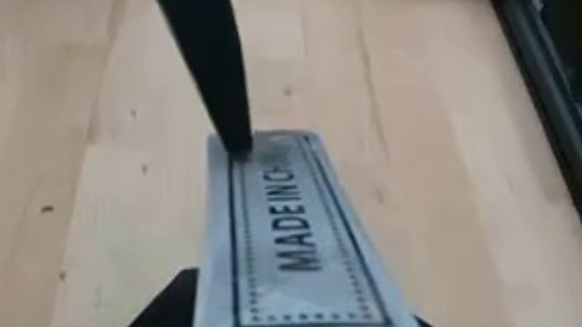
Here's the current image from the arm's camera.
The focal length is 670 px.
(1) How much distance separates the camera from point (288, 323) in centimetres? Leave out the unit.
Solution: 5.5
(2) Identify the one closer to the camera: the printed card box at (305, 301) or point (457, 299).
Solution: printed card box at (305, 301)
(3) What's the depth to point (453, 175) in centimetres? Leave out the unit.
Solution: 43.2
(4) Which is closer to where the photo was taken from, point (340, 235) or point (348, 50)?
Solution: point (340, 235)
